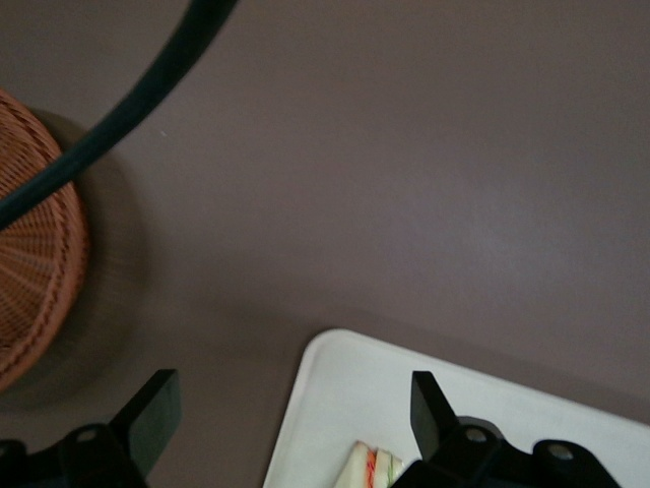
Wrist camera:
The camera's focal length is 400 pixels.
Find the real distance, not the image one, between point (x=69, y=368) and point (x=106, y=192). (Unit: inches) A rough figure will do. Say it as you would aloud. Seven inches.
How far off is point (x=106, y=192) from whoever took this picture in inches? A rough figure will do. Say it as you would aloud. Fifteen inches.
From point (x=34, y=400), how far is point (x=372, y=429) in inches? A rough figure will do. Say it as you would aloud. Thirteen inches.
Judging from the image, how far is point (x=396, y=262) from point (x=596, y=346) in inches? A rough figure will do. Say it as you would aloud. Seven inches.
